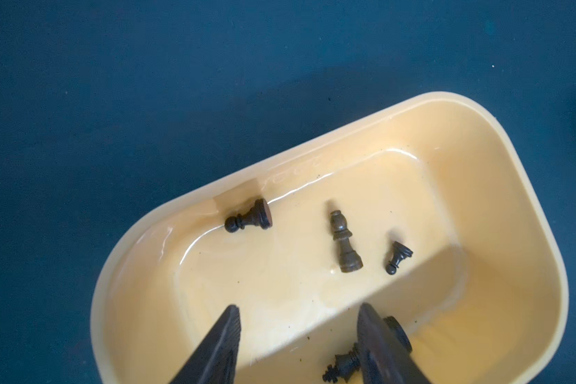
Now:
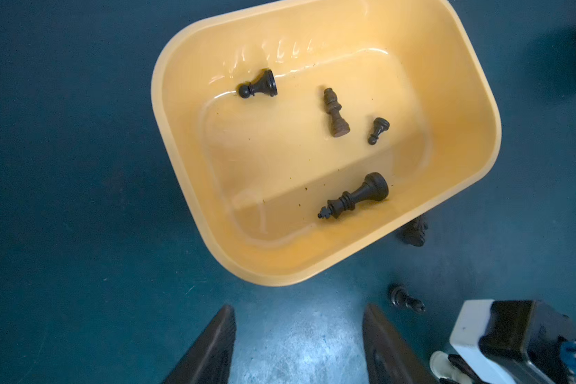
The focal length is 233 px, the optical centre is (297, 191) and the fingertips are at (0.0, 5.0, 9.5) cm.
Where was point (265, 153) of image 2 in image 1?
[258, 298]
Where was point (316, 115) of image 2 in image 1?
[321, 240]
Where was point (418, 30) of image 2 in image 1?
[450, 138]
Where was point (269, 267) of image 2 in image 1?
out of view
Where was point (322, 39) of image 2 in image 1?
[331, 156]
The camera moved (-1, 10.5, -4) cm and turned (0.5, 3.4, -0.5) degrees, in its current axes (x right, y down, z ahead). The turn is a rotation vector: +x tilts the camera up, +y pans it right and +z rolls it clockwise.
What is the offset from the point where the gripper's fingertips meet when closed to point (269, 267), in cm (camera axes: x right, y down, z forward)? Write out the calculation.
In image 1: out of view, so can't triangulate
Depth ≈ 15.5 cm
Right of the camera ≈ -1.9 cm
Down from the camera ≈ 4.7 cm
From the fingertips = (right, down, depth) - fingertips = (-1.9, 4.7, 15.5) - (0.0, 5.0, 9.5) = (-1.9, -0.3, 6.0) cm
Between the fingers? no
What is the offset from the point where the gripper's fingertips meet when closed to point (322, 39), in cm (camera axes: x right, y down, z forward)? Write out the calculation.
In image 1: (331, 156)
Lens distortion: small
Corrected for the turn = (331, 156) rotated by (-0.5, -3.4, 0.5) degrees = (317, 159)
Shift in y = 159 - 39 = 120 px
Pixels from centre = 159 - 191 = -32 px
Depth = (focal length · move down - pixels from centre · move ahead) / shift = (233 · 10.5 - (-32) · (-4)) / 120 = (2446.5 - 128) / 120 = 2318.5 / 120 = 19.3 cm
Right of the camera ≈ 2.1 cm
Down from the camera ≈ -11.8 cm
From the fingertips = (right, down, depth) - fingertips = (2.1, -11.8, 19.3) - (0.0, 5.0, 9.5) = (2.1, -16.8, 9.8) cm
Between the fingers? no
